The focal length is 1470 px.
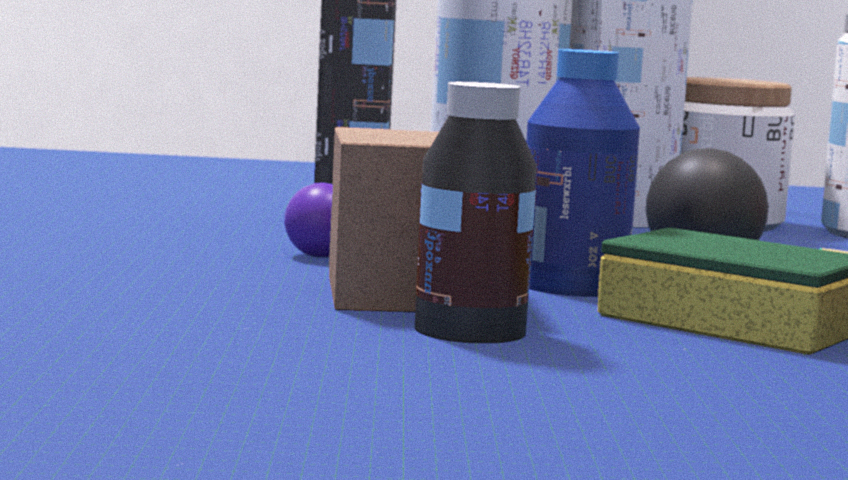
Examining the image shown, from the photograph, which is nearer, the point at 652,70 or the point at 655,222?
the point at 655,222

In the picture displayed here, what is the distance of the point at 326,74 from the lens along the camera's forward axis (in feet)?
2.901

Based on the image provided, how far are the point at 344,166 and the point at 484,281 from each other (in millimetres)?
89

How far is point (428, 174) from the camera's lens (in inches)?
23.90

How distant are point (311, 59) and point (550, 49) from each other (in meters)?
2.975

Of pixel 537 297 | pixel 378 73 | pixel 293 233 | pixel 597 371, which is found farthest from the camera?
pixel 378 73

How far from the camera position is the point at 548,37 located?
3.060ft

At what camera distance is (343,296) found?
2.148 feet

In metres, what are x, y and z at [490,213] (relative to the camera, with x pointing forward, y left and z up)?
(0.597, -0.027, 0.011)

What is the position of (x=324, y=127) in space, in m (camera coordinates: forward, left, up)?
(0.889, 0.060, 0.068)

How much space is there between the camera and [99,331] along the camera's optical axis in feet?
1.942

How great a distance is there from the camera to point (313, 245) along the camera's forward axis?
0.772 metres

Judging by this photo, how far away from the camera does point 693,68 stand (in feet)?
14.301

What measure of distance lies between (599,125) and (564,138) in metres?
0.018

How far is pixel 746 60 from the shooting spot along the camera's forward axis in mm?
4211

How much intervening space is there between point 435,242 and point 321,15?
0.312 metres

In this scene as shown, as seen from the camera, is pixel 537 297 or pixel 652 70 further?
pixel 652 70
